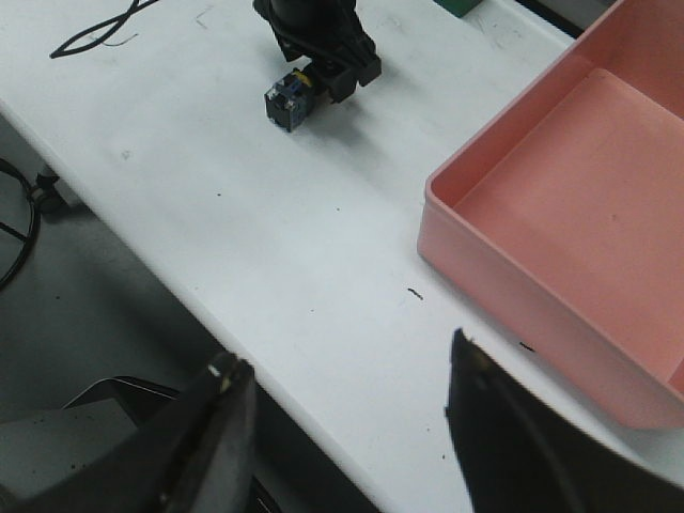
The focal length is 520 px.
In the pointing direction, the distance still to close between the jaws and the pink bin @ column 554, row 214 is 0.354 meters.
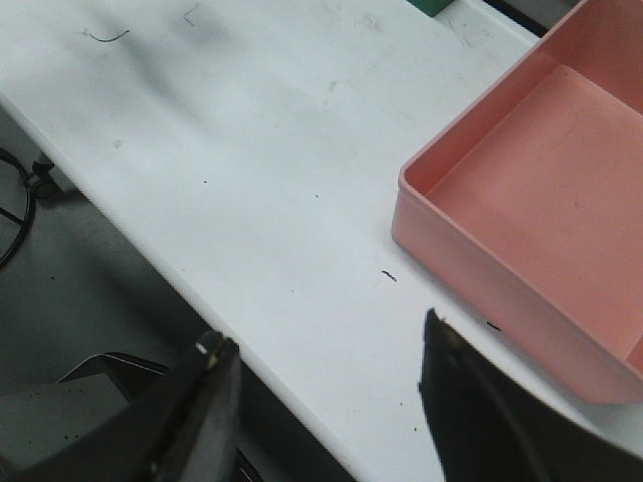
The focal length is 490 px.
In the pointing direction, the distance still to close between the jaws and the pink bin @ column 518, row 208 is 0.352 meters.
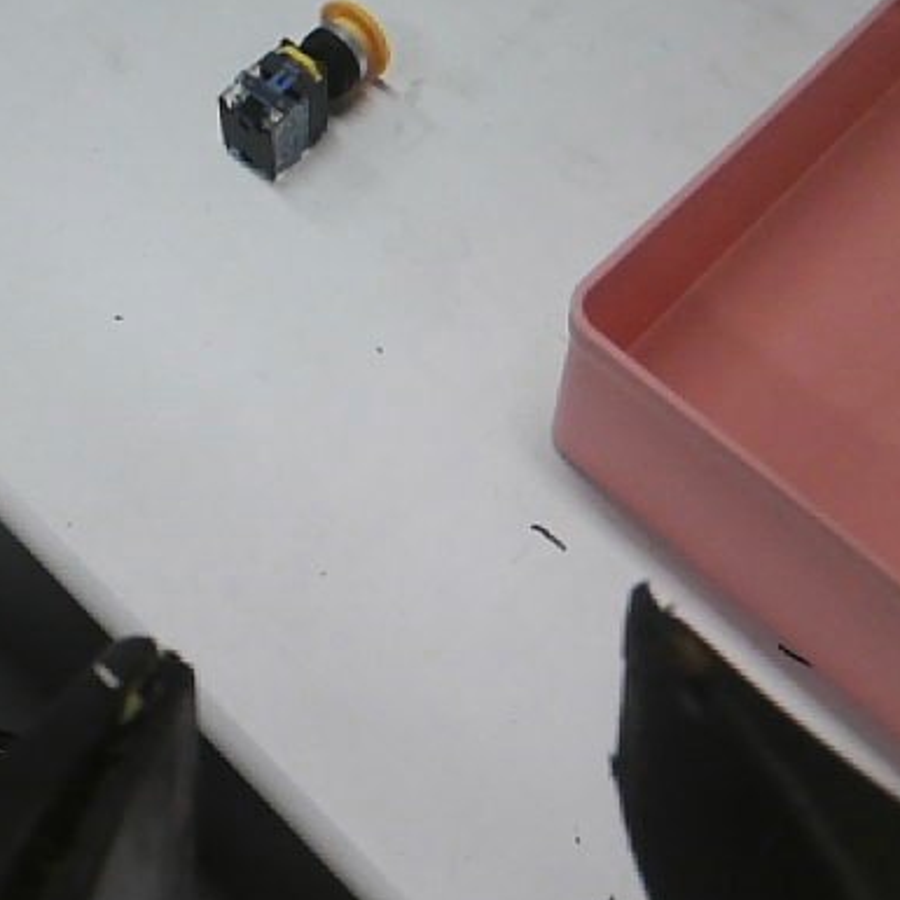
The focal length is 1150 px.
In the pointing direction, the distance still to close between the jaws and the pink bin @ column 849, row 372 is 0.344 meters.
